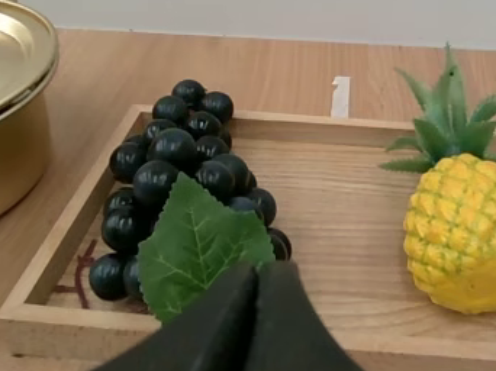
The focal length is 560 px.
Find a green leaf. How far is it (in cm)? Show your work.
Pixel: (199, 247)
Edge pixels: (139, 268), (238, 211)
Size in pixels = sqrt((238 - 139)^2 + (268 - 211)^2) = 114 px
Real size: about 4.3 cm
Distance from the camera = focal length * real size / size in pixels = 560 * 4.3 / 114 = 21.1 cm
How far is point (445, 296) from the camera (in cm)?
23.5
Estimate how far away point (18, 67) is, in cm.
29.7
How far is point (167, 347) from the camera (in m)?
0.075
